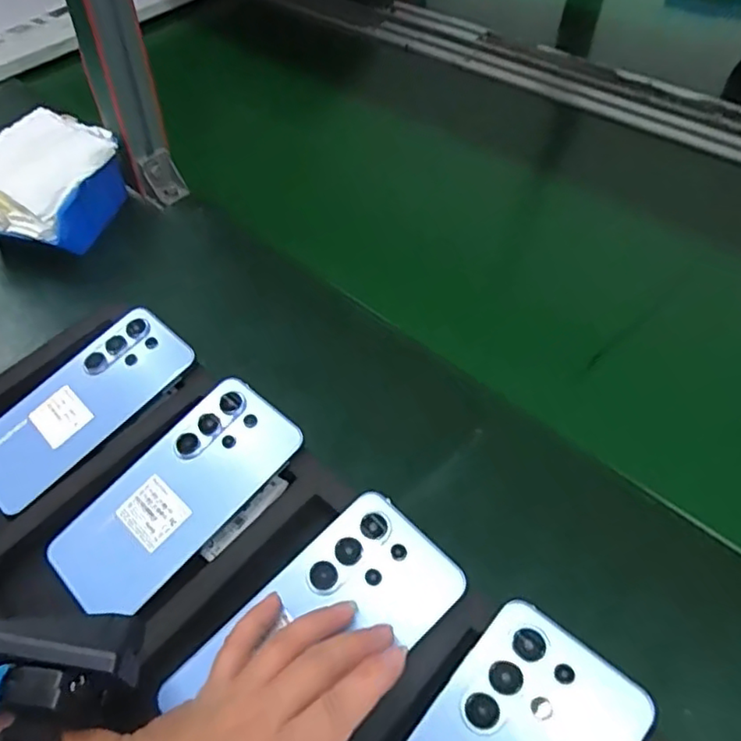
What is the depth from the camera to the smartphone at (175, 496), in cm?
40.1
